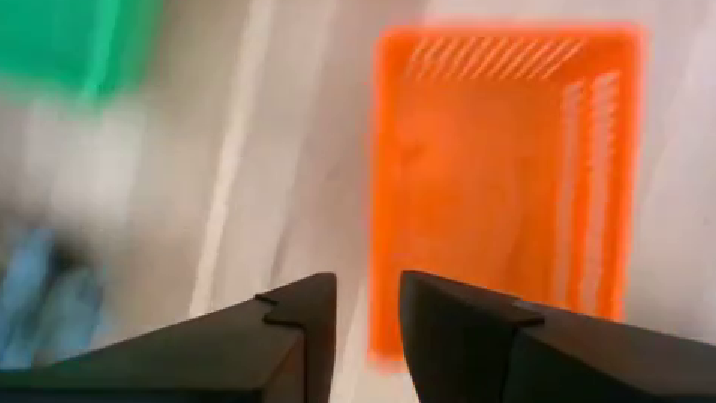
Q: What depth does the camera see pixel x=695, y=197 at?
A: approx. 27.3 cm
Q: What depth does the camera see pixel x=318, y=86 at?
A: approx. 26.6 cm
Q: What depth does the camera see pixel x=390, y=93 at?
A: approx. 26.2 cm
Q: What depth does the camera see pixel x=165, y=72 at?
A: approx. 26.4 cm
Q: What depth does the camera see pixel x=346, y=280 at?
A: approx. 27.4 cm
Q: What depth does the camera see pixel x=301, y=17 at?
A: approx. 26.3 cm
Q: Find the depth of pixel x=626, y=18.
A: approx. 26.7 cm
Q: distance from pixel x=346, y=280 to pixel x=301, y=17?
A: approx. 14.7 cm
